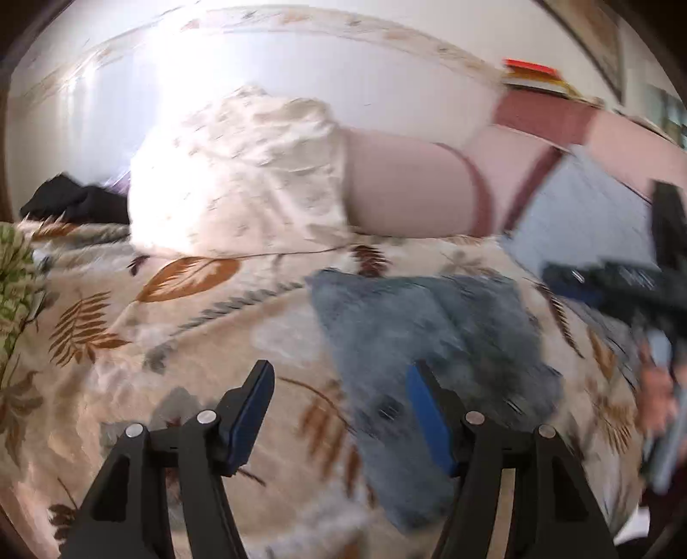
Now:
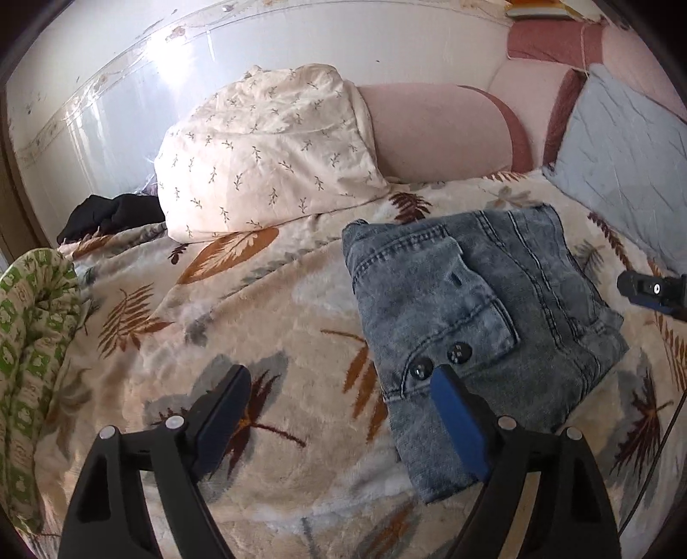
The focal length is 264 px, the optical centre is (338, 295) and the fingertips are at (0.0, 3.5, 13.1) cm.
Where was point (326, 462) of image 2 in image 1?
[286, 499]
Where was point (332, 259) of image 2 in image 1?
[293, 307]
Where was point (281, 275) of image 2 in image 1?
[243, 315]
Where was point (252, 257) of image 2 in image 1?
[213, 288]
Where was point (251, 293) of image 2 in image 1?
[213, 329]
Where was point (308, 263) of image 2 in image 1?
[271, 308]
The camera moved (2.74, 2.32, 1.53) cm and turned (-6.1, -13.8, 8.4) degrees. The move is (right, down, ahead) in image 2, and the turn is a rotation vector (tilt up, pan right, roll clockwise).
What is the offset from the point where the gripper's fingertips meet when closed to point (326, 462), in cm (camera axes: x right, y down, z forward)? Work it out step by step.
In image 1: (286, 499)
Lens distortion: too large to triangulate
Depth ≈ 14.5 cm
Right of the camera ≈ -0.8 cm
Down from the camera ≈ 10.7 cm
Offset = (right, down, depth) − fingertips = (-0.8, 10.7, 14.5) − (0.0, 3.5, 13.1) = (-0.8, 7.2, 1.4) cm
Is that point where the fingertips would close? no
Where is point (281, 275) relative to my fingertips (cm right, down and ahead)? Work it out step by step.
In image 1: (243, 315)
Lens distortion: too large to triangulate
Depth ≈ 27.4 cm
Right of the camera ≈ -6.1 cm
Down from the camera ≈ -2.1 cm
Offset = (right, down, depth) − fingertips = (-6.1, -2.1, 27.4) − (0.0, 3.5, 13.1) = (-6.1, -5.6, 14.3) cm
Is that point where the fingertips would close? no
